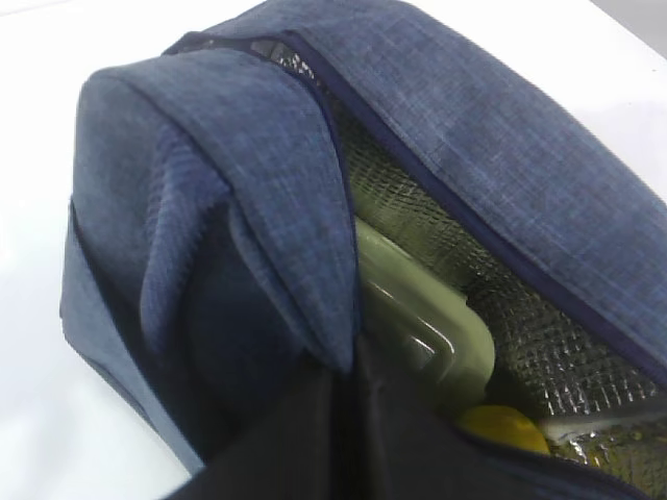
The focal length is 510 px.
Prompt: Could you estimate how far the spot at [350, 391] is from the camera? Roughly is fine. Reply in plain English.
Response: The spot at [350, 391] is at a depth of 10 cm.

Prompt: Could you check which is nearer to the camera, the spot at [60, 120] or the spot at [30, 419]? Reply in plain English.
Response: Of the spot at [60, 120] and the spot at [30, 419], the shallower in depth is the spot at [30, 419].

Prompt: Say whether the spot at [304, 408] is located less than 18 cm from the camera that shot this.
Response: yes

Prompt: Depth to the spot at [53, 109], please. Roughly is fine. Reply in plain English.
Response: Relative to the camera, the spot at [53, 109] sits at a depth of 27 cm.

Prompt: Is the separation between the spot at [42, 209] and the camera under 10 cm?
Response: no

Prompt: Estimate the distance that separates the spot at [53, 109] and the spot at [42, 209]. Roughly is fine. Reply in plain English.
Response: The direct distance between the spot at [53, 109] and the spot at [42, 209] works out to 6 cm.

